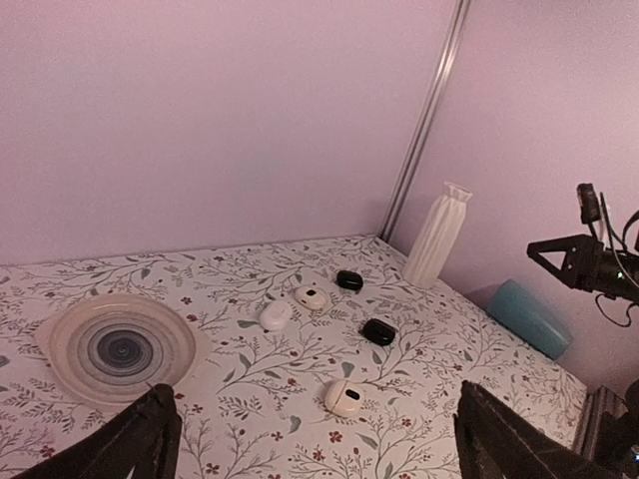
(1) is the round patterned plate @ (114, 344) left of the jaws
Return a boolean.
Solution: true
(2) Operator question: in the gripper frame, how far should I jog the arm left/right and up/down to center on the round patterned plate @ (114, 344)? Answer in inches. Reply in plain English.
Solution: The sideways and vertical offset from the gripper's axis to the round patterned plate @ (114, 344) is 9.7 inches to the left and 7.3 inches down.
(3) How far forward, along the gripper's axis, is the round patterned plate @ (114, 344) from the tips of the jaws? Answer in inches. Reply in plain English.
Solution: The round patterned plate @ (114, 344) lies ahead of the gripper tips, along the gripper axis, by 7.7 inches.
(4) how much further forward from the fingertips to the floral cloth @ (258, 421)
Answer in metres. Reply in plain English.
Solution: The axial distance from the jaws to the floral cloth @ (258, 421) is 0.153 metres.
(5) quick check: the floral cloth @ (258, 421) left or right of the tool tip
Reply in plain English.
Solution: Measured against the claw, the floral cloth @ (258, 421) lies left.
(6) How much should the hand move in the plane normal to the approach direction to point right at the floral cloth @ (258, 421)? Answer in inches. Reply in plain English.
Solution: To line the gripper up with the floral cloth @ (258, 421) in its own frame, it should move 2.6 inches to the left and 9.7 inches down.
